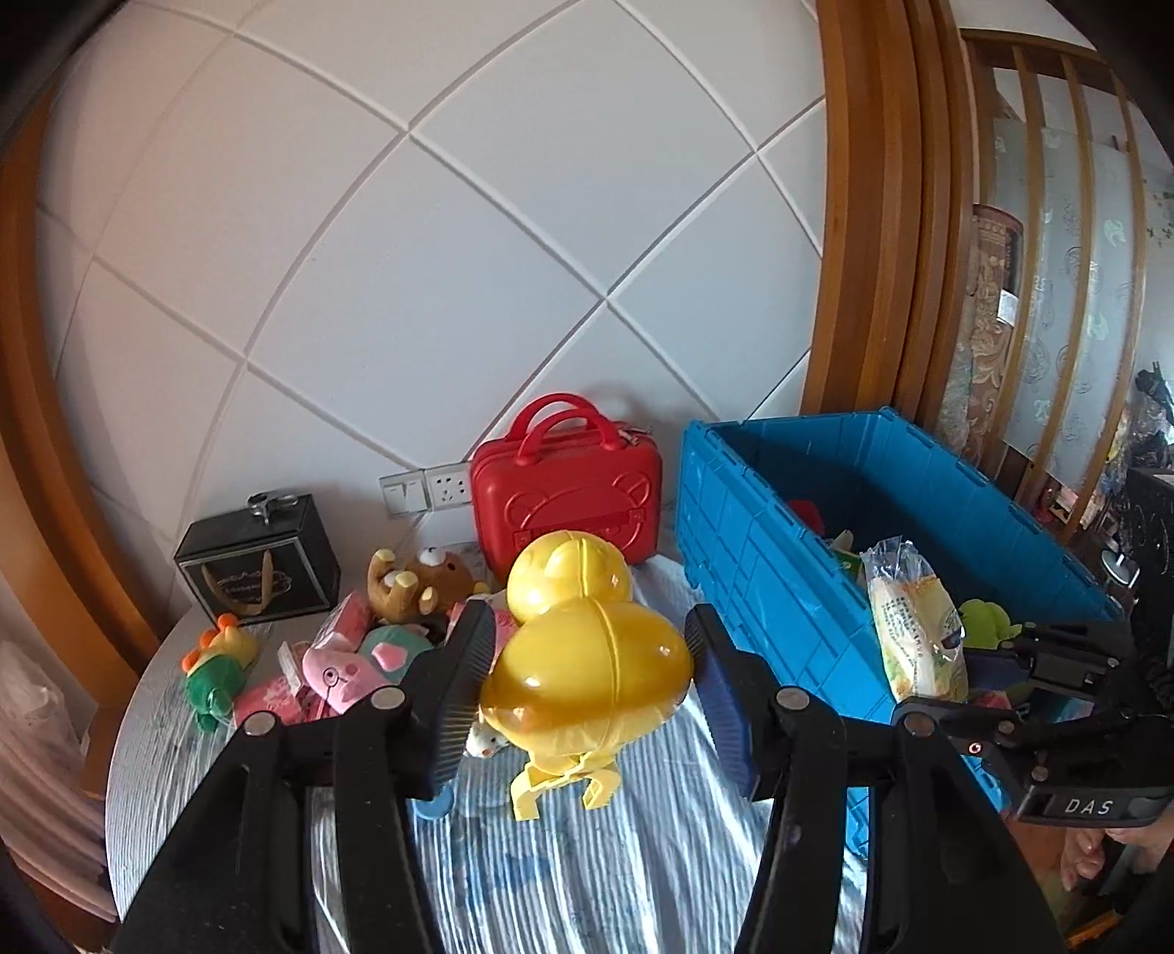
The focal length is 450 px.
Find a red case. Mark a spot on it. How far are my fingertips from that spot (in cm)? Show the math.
Where the fingertips would meet: pixel (586, 612), depth ≈ 13.1 cm
Red case: pixel (566, 500), depth ≈ 64.7 cm
Ahead = object depth − fingertip depth = 64.7 − 13.1 = 51.6 cm
Right of the fingertips ≈ -3.1 cm
Down from the fingertips ≈ -2.8 cm
Straight-line distance = √(ahead² + right² + down²) = √(51.6² + (-3.1)² + (-2.8)²) = 51.8 cm
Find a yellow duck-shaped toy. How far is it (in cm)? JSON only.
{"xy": [588, 676], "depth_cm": 9.0}
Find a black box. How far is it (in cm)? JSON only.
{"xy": [257, 566], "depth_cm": 56.4}
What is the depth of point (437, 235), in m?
0.536
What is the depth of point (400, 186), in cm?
47.7
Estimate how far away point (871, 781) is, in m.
0.061
